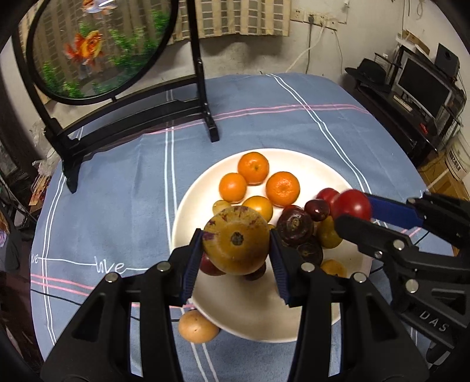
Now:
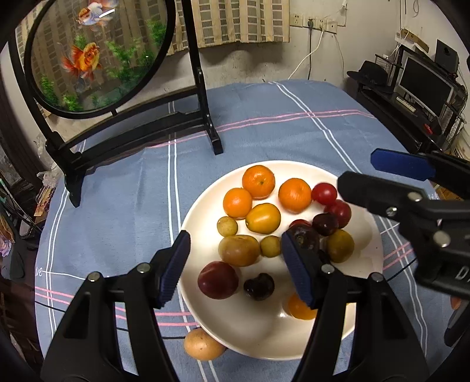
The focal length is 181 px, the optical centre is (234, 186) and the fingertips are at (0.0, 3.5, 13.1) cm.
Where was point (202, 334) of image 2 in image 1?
[197, 315]
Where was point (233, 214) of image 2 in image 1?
[228, 198]
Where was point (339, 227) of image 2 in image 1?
[329, 214]
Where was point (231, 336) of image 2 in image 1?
[225, 317]
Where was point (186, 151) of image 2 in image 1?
[183, 138]
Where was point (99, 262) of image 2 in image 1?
[96, 245]
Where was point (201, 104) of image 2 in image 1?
[199, 92]
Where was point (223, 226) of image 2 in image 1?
[218, 210]
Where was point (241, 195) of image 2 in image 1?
[236, 180]
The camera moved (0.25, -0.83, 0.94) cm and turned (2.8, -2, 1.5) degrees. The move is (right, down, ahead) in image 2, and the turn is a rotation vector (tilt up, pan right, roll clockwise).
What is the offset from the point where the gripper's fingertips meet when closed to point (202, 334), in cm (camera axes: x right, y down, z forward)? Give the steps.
Same point in image 1: (197, 315)
Lens distortion: too large to triangulate
Depth: about 13.8 cm
Right of the camera: about -3.3 cm
Down from the camera: about 15.4 cm
Offset = (right, down, depth) - fingertips = (-3.3, 15.4, 13.8) - (0.0, 3.5, 13.1) = (-3.3, 11.9, 0.7) cm
Would closing now pinch that exact spot? no
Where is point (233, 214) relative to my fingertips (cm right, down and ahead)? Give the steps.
Same point in image 1: (228, 198)
Lens distortion: small
Without the rotation = (228, 198) rotated by (-2.8, 2, -1.5) degrees = (235, 207)
Shift in y = 207 - 214 = -7 px, too small to triangulate
Depth: about 21.7 cm
Right of the camera = (x - centre x) * depth / focal length = (233 - 234) * 21.7 / 181 = -0.1 cm
Down from the camera = (y - centre y) * depth / focal length = (214 - 186) * 21.7 / 181 = 3.4 cm
Offset = (right, down, depth) - fingertips = (-0.1, 3.4, 21.7) - (0.0, 3.5, 13.1) = (-0.1, -0.1, 8.6) cm
Would closing now pinch that exact spot? no
